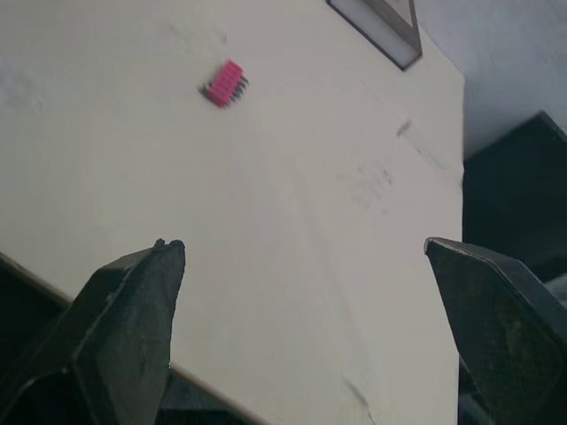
How far back from the lens is the spot at column 41, row 96? A rough figure will do.
Answer:
It's 19 cm away.
Give the depth of the spot at column 55, row 294 relative to the camera. A rough figure will do.
Answer:
The depth is 16 cm.
How far is it from the spot at column 120, row 317 over to the spot at column 312, row 393? A rough figure will do.
Answer:
My estimate is 17 cm.
Quick one: how much further out is the spot at column 312, row 393 than the spot at column 30, row 289? A rough figure will do.
Answer:
Approximately 5 cm.
For my depth test, please say which of the spot at column 233, row 121 and the spot at column 120, row 317 is the farther object.
Answer:
The spot at column 233, row 121.
